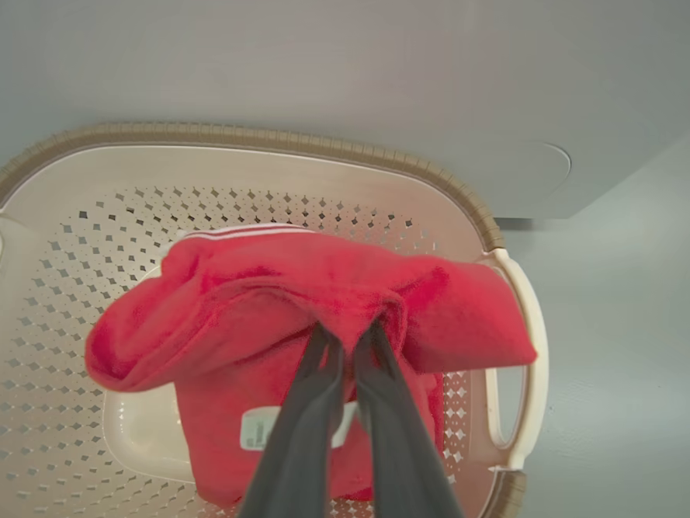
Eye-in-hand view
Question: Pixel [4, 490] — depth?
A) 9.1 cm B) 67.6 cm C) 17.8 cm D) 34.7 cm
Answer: C

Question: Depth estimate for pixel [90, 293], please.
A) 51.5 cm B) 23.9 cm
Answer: B

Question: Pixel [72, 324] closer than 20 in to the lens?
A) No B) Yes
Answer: B

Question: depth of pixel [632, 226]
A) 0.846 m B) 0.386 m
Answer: B

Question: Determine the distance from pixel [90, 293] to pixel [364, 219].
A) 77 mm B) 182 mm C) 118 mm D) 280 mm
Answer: B

